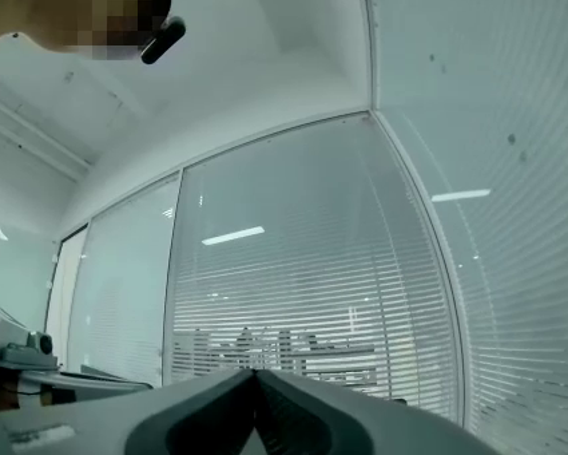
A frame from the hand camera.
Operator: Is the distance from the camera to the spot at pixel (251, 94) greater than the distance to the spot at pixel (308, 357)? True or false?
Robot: True
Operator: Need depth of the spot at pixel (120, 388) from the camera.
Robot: 8.4 centimeters
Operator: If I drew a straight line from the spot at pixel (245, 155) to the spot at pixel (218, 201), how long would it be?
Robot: 32.8 centimeters
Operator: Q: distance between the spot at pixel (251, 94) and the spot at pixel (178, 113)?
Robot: 79.5 centimeters
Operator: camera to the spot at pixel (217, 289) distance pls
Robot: 81.6 centimeters
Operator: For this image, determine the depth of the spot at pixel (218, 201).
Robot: 105.8 centimeters
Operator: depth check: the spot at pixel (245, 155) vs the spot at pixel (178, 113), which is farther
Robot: The spot at pixel (178, 113)
